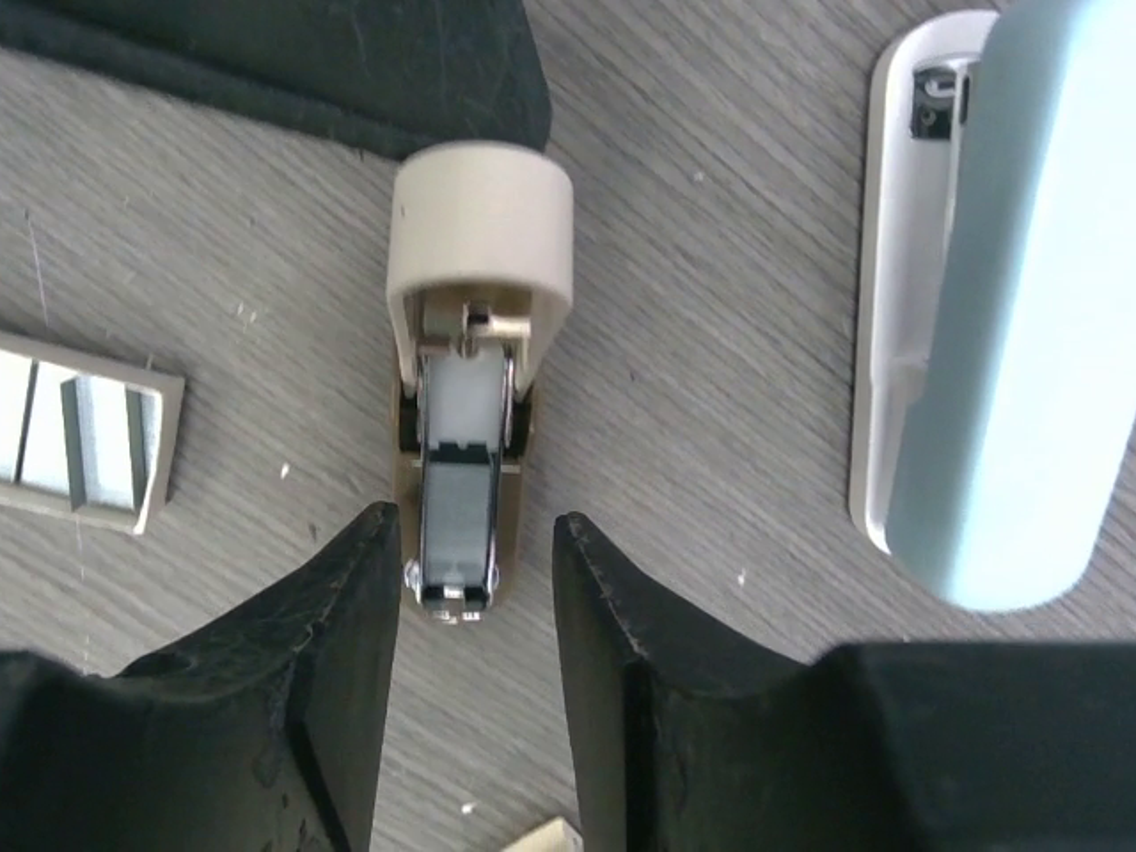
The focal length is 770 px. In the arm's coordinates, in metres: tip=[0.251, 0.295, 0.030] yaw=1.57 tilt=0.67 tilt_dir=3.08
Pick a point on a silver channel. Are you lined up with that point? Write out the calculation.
Silver channel: pixel (462, 490)
Where the gripper would land if it went straight down: (474, 528)
Offset right in the image ≈ -0.002 m
Offset up in the image ≈ 0.009 m
Image right, in the arm's axes = (cos(yaw), sin(yaw)) = (cos(1.57), sin(1.57)) = (0.001, 1.000)
Image up, in the arm's axes = (-sin(yaw), cos(yaw)) = (-1.000, 0.001)
Move = offset right × image right + offset up × image up = -0.002 × (0.001, 1.000) + 0.009 × (-1.000, 0.001) = (-0.009, -0.002) m
Target = tip + move = (0.251, 0.295) + (-0.009, -0.002) = (0.242, 0.293) m
Distance to move = √((-0.009)² + (-0.002)²) = 0.009 m
Lined up (within 0.02 m)? 0.009 < 0.02, so yes
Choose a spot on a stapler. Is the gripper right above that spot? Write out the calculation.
Stapler: pixel (1053, 300)
Where the gripper would land if it went straight down: (474, 528)
Offset right in the image ≈ 0.086 m
Offset up in the image ≈ 0.044 m
Image right, in the arm's axes = (cos(yaw), sin(yaw)) = (cos(1.57), sin(1.57)) = (0.001, 1.000)
Image up, in the arm's axes = (-sin(yaw), cos(yaw)) = (-1.000, 0.001)
Move = offset right × image right + offset up × image up = 0.086 × (0.001, 1.000) + 0.044 × (-1.000, 0.001) = (-0.044, 0.086) m
Target = tip + move = (0.251, 0.295) + (-0.044, 0.086) = (0.207, 0.381) m
Distance to move = √((-0.044)² + 0.086²) = 0.097 m
Lined up (within 0.02 m)? 0.097 ≥ 0.02, so no
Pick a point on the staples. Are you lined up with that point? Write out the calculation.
Staples: pixel (13, 421)
Where the gripper would land if it went straight down: (474, 528)
Offset right in the image ≈ -0.090 m
Offset up in the image ≈ 0.020 m
Image right, in the arm's axes = (cos(yaw), sin(yaw)) = (cos(1.57), sin(1.57)) = (0.001, 1.000)
Image up, in the arm's axes = (-sin(yaw), cos(yaw)) = (-1.000, 0.001)
Move = offset right × image right + offset up × image up = -0.090 × (0.001, 1.000) + 0.020 × (-1.000, 0.001) = (-0.020, -0.090) m
Target = tip + move = (0.251, 0.295) + (-0.020, -0.090) = (0.231, 0.205) m
Distance to move = √((-0.020)² + (-0.090)²) = 0.092 m
Lined up (within 0.02 m)? 0.092 ≥ 0.02, so no
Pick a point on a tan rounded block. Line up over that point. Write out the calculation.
Tan rounded block: pixel (481, 233)
Where the gripper would land if it went straight down: (474, 528)
Offset right in the image ≈ 0.000 m
Offset up in the image ≈ 0.053 m
Image right, in the arm's axes = (cos(yaw), sin(yaw)) = (cos(1.57), sin(1.57)) = (0.001, 1.000)
Image up, in the arm's axes = (-sin(yaw), cos(yaw)) = (-1.000, 0.001)
Move = offset right × image right + offset up × image up = 0.000 × (0.001, 1.000) + 0.053 × (-1.000, 0.001) = (-0.053, 0.000) m
Target = tip + move = (0.251, 0.295) + (-0.053, 0.000) = (0.198, 0.295) m
Distance to move = √((-0.053)² + 0.000²) = 0.053 m
Lined up before the move (within 0.02 m)? 0.053 ≥ 0.02, so no
